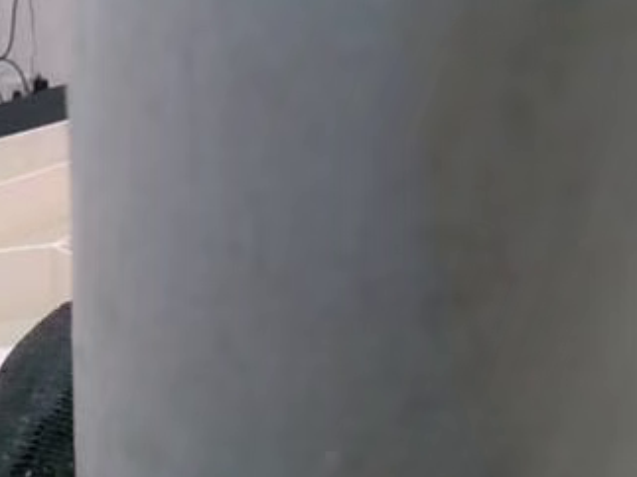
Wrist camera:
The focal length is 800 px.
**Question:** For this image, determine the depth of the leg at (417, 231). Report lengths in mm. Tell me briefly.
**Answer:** 52 mm, roughly.

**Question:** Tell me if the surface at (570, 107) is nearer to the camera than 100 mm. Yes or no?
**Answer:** yes

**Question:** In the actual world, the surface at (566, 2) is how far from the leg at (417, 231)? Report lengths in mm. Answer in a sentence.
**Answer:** That's roughly 16 mm.

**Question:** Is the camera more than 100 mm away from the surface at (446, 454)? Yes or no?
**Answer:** no

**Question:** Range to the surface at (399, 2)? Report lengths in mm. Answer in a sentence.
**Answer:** That's 47 mm.

